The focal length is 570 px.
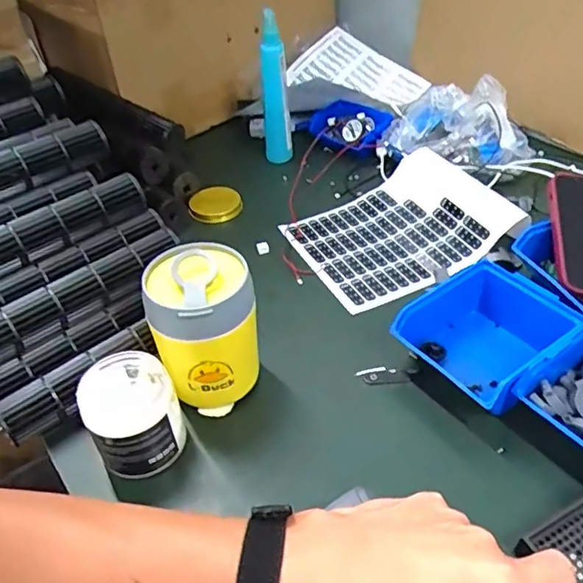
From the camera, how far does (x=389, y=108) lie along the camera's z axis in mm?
962

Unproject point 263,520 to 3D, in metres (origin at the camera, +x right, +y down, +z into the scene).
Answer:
(-0.015, 0.125, 0.308)

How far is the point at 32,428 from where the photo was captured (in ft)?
1.654

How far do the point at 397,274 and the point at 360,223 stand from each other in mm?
113

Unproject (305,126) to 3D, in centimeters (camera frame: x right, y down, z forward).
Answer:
(2.2, -27.1, 92.7)

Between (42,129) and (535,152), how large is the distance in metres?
0.671

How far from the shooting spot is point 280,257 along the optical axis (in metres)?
0.704

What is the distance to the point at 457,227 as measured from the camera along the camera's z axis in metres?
0.706

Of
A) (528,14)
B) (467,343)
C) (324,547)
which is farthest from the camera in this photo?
(528,14)

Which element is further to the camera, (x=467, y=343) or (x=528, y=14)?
(x=528, y=14)

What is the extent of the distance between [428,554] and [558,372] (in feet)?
0.912

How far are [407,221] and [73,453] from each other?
0.480 m

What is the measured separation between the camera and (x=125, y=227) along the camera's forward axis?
625 millimetres

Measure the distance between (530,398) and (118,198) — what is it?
1.493 ft

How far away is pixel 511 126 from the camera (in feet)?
2.607

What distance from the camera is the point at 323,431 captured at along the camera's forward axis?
0.528 meters

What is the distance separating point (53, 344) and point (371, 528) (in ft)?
1.189

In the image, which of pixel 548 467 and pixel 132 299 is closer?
pixel 548 467

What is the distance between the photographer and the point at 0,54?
0.657m

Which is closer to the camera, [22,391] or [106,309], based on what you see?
[22,391]

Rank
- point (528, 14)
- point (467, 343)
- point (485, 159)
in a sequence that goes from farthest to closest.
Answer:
point (528, 14), point (485, 159), point (467, 343)

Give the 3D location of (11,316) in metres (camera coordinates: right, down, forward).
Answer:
(-0.260, 0.024, 0.525)

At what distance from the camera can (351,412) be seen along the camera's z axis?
53.4cm
